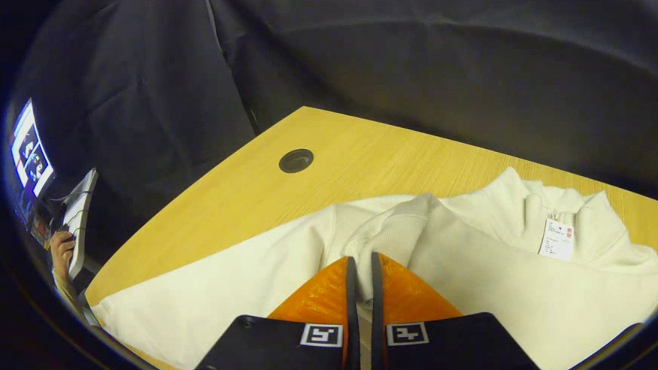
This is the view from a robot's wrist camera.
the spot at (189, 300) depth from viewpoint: 20.7 cm
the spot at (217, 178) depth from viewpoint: 39.3 cm
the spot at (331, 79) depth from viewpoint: 42.1 cm
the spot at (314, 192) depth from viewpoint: 31.6 cm
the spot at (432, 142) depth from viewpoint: 33.0 cm
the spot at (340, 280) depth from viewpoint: 11.6 cm
